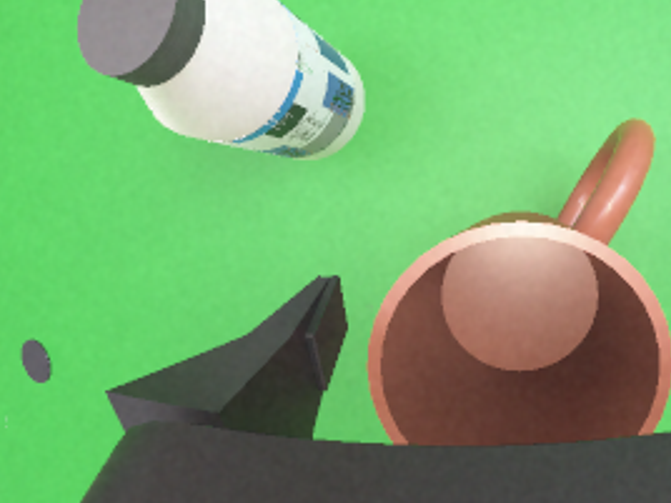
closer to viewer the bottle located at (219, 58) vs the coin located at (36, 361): The bottle.
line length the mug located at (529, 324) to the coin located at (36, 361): 26.3 centimeters.
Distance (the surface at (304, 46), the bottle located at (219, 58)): 3.8 centimeters.
